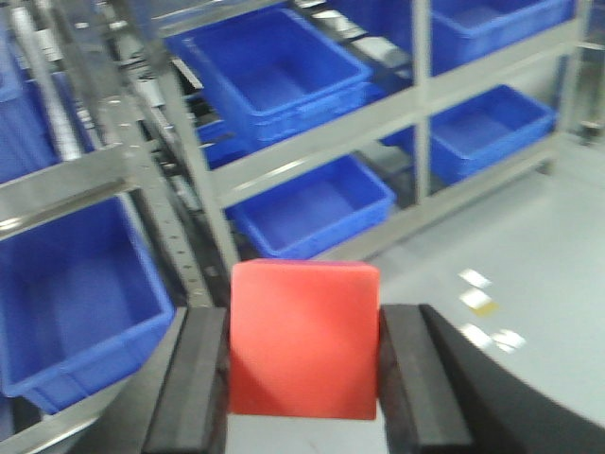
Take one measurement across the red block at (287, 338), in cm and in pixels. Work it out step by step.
True size ≈ 3.4 cm
Edges: (231, 337), (378, 341)
Size in pixels = √((378 − 231)² + (341 − 337)²) = 147 px
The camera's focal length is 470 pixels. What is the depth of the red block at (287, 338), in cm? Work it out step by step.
Distance = focal length × true size / size in pixels = 470 × 3.4 / 147 = 10.9 cm
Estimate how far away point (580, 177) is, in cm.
167.3
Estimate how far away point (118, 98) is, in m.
0.893
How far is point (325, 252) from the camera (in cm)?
135.9
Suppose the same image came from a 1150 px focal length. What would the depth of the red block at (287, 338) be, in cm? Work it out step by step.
Distance = focal length × true size / size in pixels = 1150 × 3.4 / 147 = 26.6 cm
